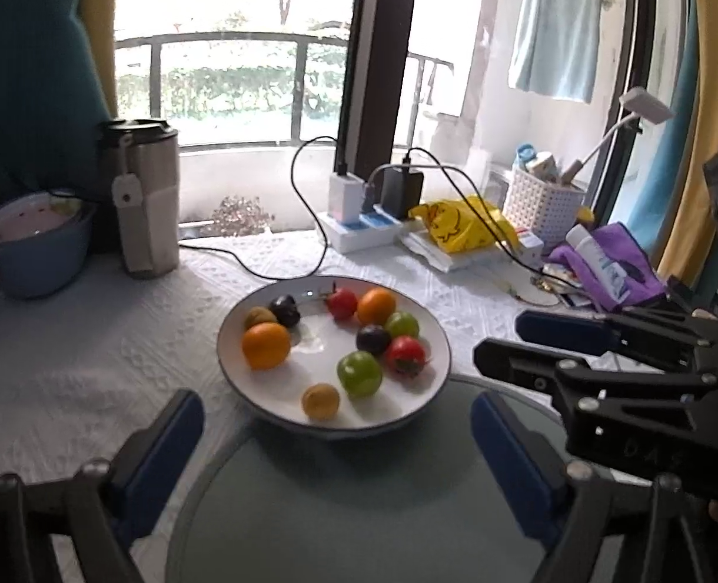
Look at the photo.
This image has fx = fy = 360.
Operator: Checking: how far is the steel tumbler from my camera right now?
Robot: Measured from the camera, the steel tumbler is 29.2 centimetres away.
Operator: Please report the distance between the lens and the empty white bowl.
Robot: I can't tell, because I don't see any empty white bowl.
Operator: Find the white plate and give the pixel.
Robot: (429, 389)
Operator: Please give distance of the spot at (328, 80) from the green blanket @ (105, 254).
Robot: I don't see a green blanket.
